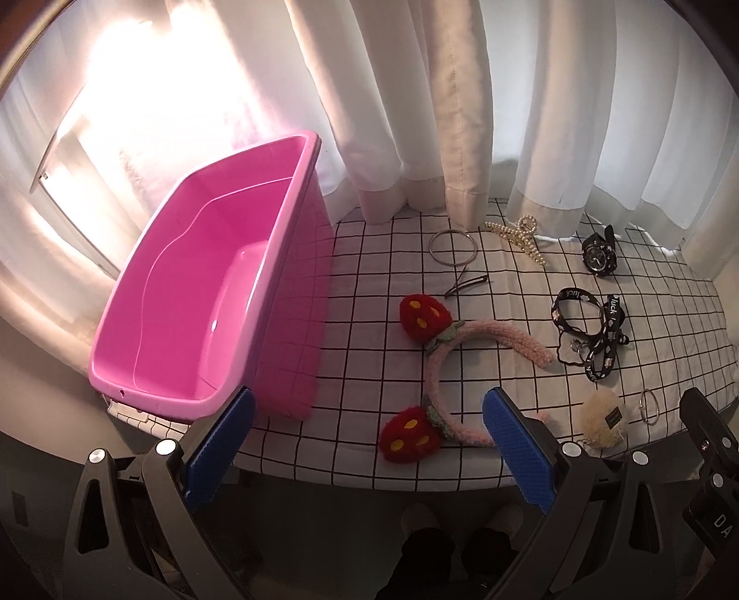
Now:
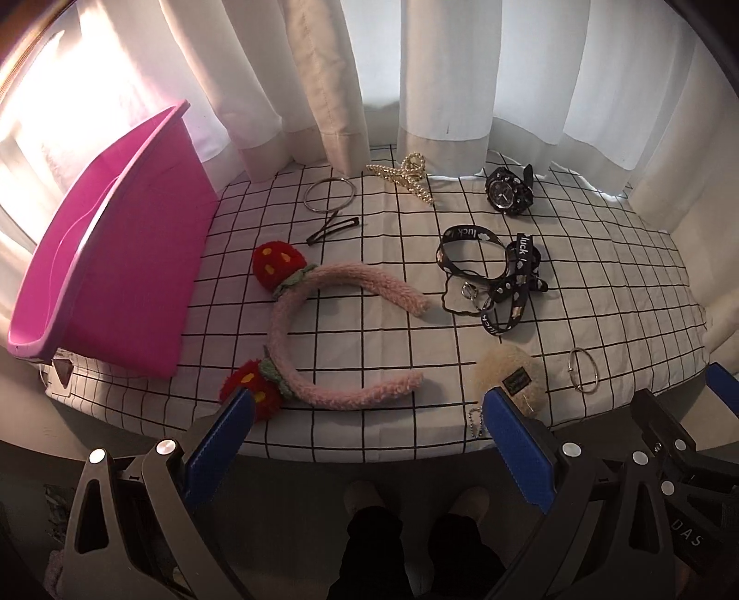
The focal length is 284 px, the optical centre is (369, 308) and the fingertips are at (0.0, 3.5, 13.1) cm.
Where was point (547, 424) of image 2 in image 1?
[624, 449]
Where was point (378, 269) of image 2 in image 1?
[512, 326]
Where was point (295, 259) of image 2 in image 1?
[443, 314]
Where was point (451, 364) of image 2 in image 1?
[564, 405]
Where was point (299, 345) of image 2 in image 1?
[448, 391]
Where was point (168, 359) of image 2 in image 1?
[307, 401]
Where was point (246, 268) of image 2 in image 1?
[383, 315]
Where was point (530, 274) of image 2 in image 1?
[618, 330]
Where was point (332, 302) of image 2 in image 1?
[474, 353]
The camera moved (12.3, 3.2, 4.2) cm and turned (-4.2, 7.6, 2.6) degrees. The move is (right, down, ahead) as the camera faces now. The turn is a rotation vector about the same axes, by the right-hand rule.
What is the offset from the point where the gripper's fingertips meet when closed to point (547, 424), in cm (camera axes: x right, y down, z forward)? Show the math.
Match in image 1: (624, 449)
Lens distortion: too large to triangulate
Depth by eye ~ 22.4 cm
Right of the camera ~ 17.6 cm
Down from the camera ~ 11.5 cm
From the fingertips = (right, down, depth) - fingertips = (17.6, 11.5, 22.4) - (0.0, 3.5, 13.1) = (17.6, 8.0, 9.3) cm
Between the fingers? no
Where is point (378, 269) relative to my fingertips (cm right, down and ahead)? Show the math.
Match in image 1: (512, 326)
Lens distortion: too large to triangulate
Depth by eye ~ 28.3 cm
Right of the camera = (x - centre x) * depth / focal length = (378 - 369) * 28.3 / 284 = 0.9 cm
Down from the camera = (y - centre y) * depth / focal length = (269 - 308) * 28.3 / 284 = -3.9 cm
From the fingertips = (right, down, depth) - fingertips = (0.9, -3.9, 28.3) - (0.0, 3.5, 13.1) = (0.9, -7.4, 15.2) cm
Between the fingers? no
